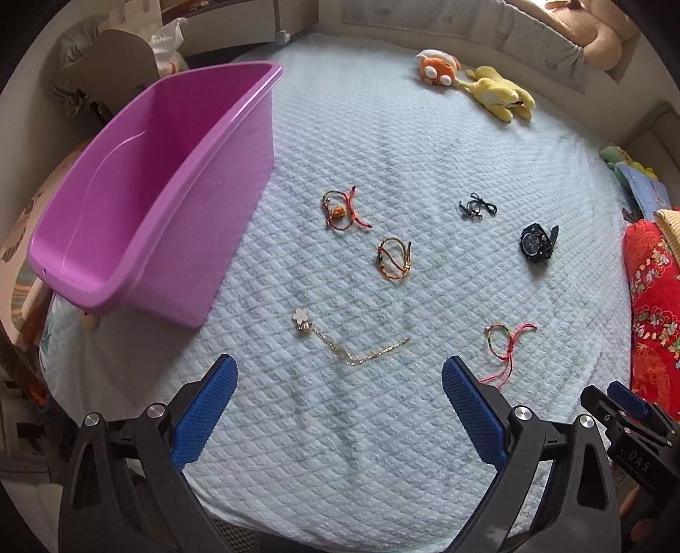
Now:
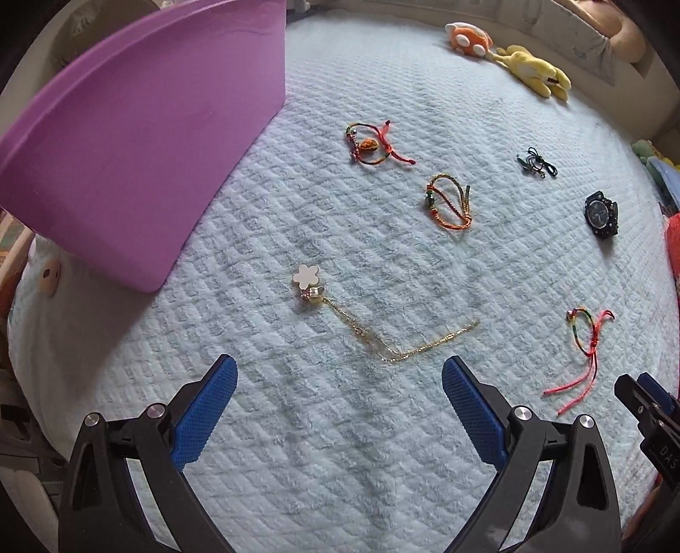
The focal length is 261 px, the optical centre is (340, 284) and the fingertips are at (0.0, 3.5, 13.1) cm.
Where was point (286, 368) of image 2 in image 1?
[292, 370]
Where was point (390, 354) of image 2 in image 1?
[351, 360]
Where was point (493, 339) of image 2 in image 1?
[420, 349]
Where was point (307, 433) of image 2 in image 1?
[307, 407]
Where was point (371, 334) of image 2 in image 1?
[340, 349]
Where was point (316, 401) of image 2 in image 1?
[311, 388]
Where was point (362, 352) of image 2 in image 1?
[336, 359]
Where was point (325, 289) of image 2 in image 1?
[312, 323]
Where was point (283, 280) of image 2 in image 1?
[286, 317]
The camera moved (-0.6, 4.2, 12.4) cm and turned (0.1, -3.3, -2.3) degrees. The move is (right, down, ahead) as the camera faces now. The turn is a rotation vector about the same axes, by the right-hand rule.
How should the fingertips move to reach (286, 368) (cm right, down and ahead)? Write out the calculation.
Match in image 1: (292, 370)
Lens distortion: small
Without the rotation = (292, 370) rotated by (-0.1, 3.3, 2.3) degrees = (304, 368)
Disparity in x = 304 - 286 = 18 px
Pixels from centre = 304 - 340 = -36 px
Depth = (focal length * move right - pixels from centre * move ahead) / disparity = (261 * (-0.6) - (-36) * 12.4) / 18 = (-156.6 - (-446.4)) / 18 = 289.8 / 18 = 16.1 cm
Right of the camera ≈ -3.5 cm
Down from the camera ≈ 5.4 cm
From the fingertips = (right, down, depth) - fingertips = (-3.5, 5.4, 16.1) - (0.0, 3.5, 13.1) = (-3.5, 1.9, 3.0) cm
Is that point where the fingertips would close? no
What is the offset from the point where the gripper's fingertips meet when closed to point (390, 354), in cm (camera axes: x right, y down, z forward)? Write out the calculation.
Match in image 1: (351, 360)
Lens distortion: small
Without the rotation = (351, 360) rotated by (-0.1, 3.3, 2.3) degrees = (363, 361)
Disparity in x = 363 - 390 = -27 px
Pixels from centre = 363 - 340 = 23 px
Depth = (focal length * move right - pixels from centre * move ahead) / disparity = (261 * (-0.6) - 23 * 12.4) / (-27) = (-156.6 - 285.2) / (-27) = -441.8 / (-27) = 16.4 cm
Right of the camera ≈ 3.3 cm
Down from the camera ≈ 4.6 cm
From the fingertips = (right, down, depth) - fingertips = (3.3, 4.6, 16.4) - (0.0, 3.5, 13.1) = (3.3, 1.1, 3.3) cm
Is that point where the fingertips would close? no
